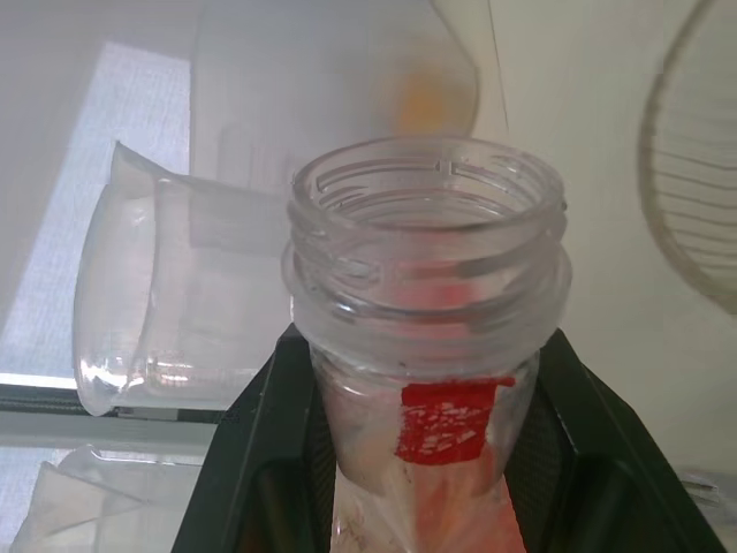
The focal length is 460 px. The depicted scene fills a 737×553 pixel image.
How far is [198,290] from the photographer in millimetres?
289

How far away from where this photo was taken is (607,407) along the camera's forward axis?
64mm

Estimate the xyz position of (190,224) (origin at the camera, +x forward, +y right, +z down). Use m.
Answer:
(0.309, -0.119, -0.035)

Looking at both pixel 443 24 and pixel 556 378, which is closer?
pixel 556 378

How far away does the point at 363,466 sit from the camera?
6.9 centimetres

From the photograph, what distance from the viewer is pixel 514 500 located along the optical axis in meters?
0.075

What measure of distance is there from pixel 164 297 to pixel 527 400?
0.864 feet

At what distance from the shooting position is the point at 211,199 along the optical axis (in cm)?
33.2

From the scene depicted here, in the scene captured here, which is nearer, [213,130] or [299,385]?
[299,385]

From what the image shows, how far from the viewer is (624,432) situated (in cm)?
6.2

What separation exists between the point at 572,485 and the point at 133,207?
0.333 m

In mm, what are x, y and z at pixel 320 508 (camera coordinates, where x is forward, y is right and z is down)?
(65, -7, 34)

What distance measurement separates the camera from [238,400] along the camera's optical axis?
0.215 ft

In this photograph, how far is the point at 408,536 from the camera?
0.252 ft

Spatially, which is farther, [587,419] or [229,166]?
[229,166]

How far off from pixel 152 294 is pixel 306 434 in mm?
263

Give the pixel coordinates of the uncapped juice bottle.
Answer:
[430, 347]

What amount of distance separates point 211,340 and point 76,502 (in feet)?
0.398
